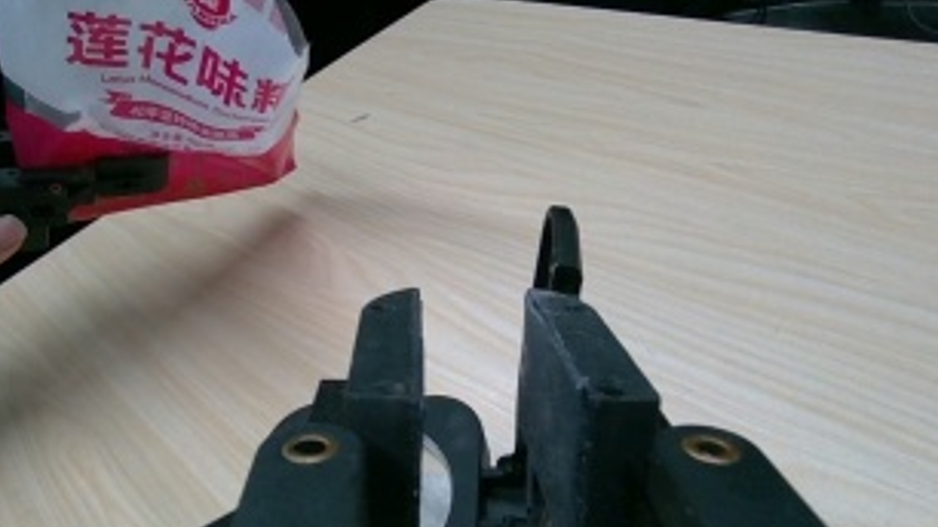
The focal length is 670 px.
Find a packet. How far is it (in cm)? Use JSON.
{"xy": [151, 50], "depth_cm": 29.8}
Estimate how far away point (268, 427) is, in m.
0.332
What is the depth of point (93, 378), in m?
0.391
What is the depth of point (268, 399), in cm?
34.5
